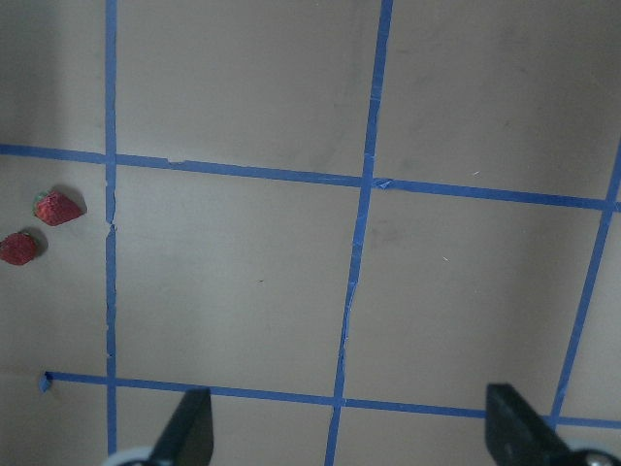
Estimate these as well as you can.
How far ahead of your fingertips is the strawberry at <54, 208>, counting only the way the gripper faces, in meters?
Approximately 0.253 m.

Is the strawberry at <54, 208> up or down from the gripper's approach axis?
Go up.

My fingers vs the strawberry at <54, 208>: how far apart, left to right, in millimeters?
Close to 248 mm left.

